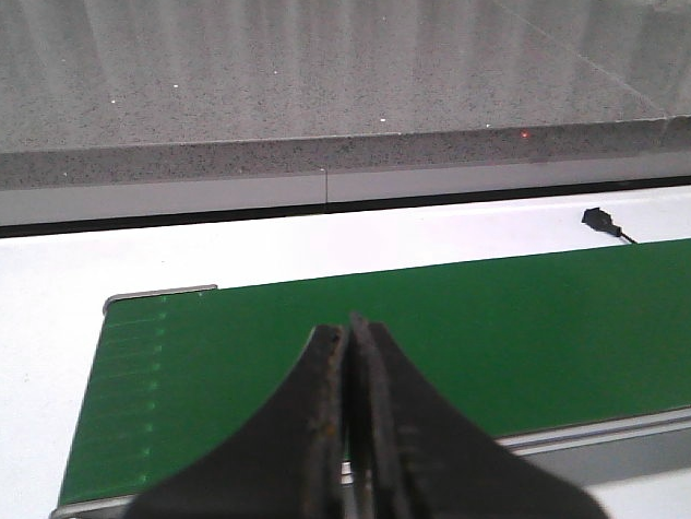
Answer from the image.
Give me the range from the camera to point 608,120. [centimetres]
Approx. 58.1 centimetres.
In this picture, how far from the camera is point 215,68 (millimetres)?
Approx. 683 millimetres.
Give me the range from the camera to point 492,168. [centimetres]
Approx. 60.7 centimetres.
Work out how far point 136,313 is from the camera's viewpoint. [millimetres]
Approx. 378 millimetres.
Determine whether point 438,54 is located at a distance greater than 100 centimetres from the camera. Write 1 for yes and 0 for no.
0
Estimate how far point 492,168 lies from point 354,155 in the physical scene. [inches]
Approx. 6.5 inches.
